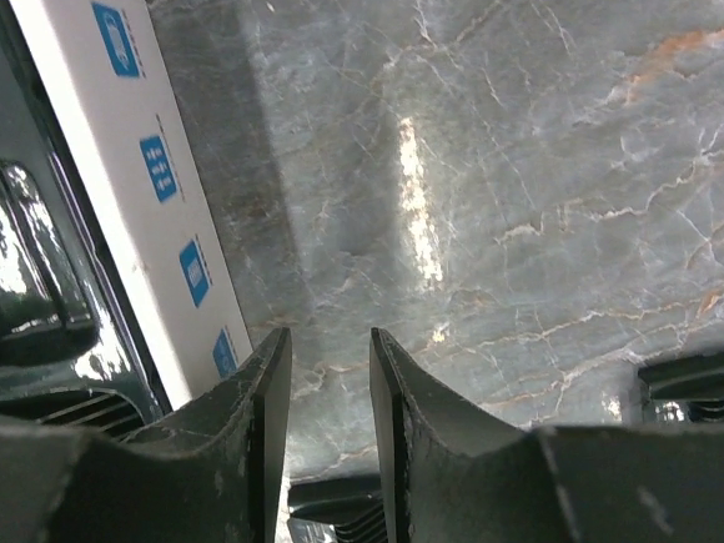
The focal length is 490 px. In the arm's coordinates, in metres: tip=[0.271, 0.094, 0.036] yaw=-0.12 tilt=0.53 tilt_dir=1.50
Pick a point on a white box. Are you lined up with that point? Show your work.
White box: at (85, 21)
Where the gripper would land: (333, 306)
Gap right in the picture ≈ -0.049 m
Gap up in the picture ≈ 0.085 m
Picture right, in the arm's axes = (cos(yaw), sin(yaw)) = (cos(-0.12), sin(-0.12)) = (0.993, -0.120)
Picture up, in the arm's axes = (-sin(yaw), cos(yaw)) = (0.120, 0.993)
Move = gap right × picture right + gap up × picture up = -0.049 × (0.993, -0.120) + 0.085 × (0.120, 0.993) = (-0.038, 0.090) m
Goal = tip + move = (0.271, 0.094) + (-0.038, 0.090) = (0.233, 0.184) m
Distance to move = √((-0.038)² + 0.090²) = 0.098 m
Lined up (within 0.02 m)? 0.098 ≥ 0.02, so no
